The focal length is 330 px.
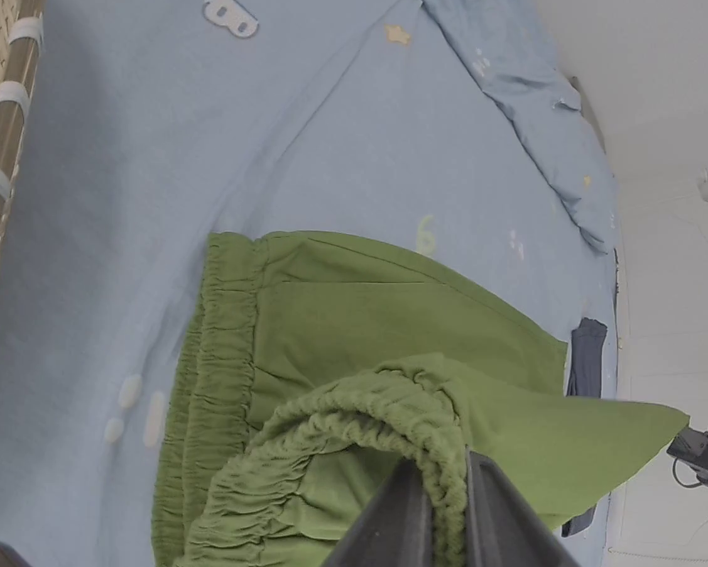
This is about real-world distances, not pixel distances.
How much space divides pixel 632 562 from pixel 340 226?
3.632 ft

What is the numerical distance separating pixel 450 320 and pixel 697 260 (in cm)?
109.0

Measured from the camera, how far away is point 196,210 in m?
0.173

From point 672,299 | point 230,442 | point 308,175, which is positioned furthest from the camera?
point 672,299

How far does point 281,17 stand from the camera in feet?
0.719

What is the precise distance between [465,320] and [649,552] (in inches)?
37.92

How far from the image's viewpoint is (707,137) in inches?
30.58

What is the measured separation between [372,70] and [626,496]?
1128mm

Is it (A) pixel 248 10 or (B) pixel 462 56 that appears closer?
(A) pixel 248 10

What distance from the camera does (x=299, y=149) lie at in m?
0.220

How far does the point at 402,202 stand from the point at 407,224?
0.020 m

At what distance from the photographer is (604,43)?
90.7 centimetres

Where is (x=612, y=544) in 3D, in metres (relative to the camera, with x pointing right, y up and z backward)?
(0.660, -0.750, -0.556)

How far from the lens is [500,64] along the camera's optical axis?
0.404m

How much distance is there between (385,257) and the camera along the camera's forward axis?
0.738 ft

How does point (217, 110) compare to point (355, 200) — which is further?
point (355, 200)

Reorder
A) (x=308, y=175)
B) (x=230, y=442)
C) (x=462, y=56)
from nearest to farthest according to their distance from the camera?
(x=230, y=442) → (x=308, y=175) → (x=462, y=56)

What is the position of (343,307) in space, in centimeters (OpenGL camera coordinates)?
(-0.6, -1.5, -20.5)

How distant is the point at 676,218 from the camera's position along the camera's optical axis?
77.4cm

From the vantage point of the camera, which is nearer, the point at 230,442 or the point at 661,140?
the point at 230,442

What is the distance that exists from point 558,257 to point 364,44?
0.473 meters

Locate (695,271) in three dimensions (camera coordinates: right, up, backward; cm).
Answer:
(106.4, 4.1, -66.3)

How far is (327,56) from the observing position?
9.59 inches
